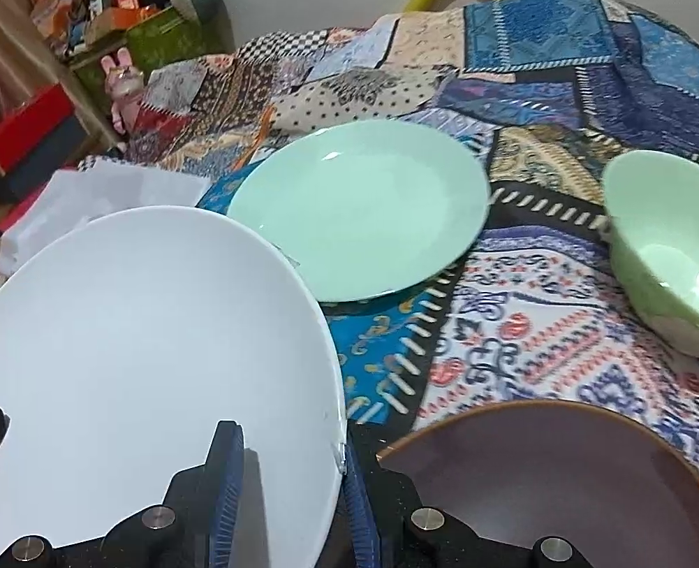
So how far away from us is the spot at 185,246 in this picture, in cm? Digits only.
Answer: 16.1
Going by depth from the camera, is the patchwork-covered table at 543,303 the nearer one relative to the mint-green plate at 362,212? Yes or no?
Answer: yes
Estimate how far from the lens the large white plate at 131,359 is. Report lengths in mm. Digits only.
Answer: 150
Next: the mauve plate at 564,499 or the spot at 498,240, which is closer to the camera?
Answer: mauve plate at 564,499
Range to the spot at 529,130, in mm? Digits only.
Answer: 302
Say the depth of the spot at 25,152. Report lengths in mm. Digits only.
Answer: 748
